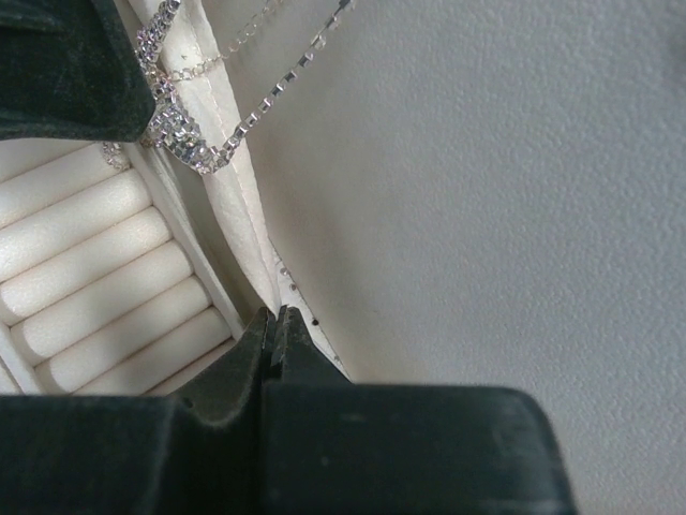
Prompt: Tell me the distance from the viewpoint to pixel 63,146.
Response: 6 in.

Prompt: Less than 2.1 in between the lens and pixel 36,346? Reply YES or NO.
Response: NO

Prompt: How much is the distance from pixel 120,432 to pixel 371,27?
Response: That's roughly 4 in.

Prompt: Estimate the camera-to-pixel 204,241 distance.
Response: 6 in from the camera.

